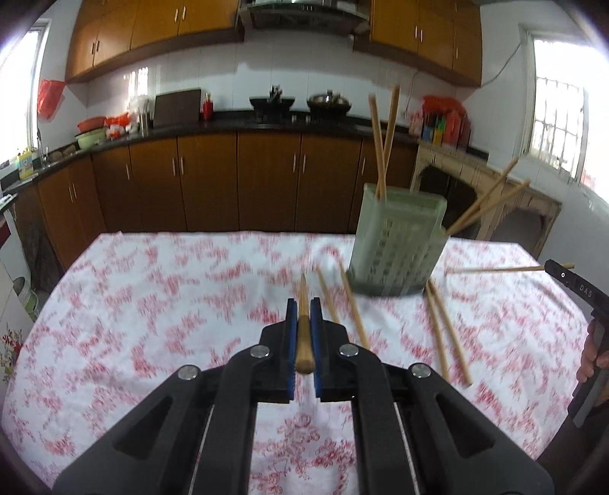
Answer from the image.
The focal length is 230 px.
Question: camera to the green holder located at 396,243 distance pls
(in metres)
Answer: The green holder located at 396,243 sits about 0.281 m away.

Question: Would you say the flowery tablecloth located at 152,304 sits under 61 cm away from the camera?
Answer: yes

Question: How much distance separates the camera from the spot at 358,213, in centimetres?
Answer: Roughly 162.5 cm.

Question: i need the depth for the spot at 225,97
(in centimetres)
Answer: I'd estimate 151.7 cm.

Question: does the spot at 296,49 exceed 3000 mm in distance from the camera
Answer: no

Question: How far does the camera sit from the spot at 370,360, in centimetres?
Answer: The spot at 370,360 sits about 6.8 cm away.

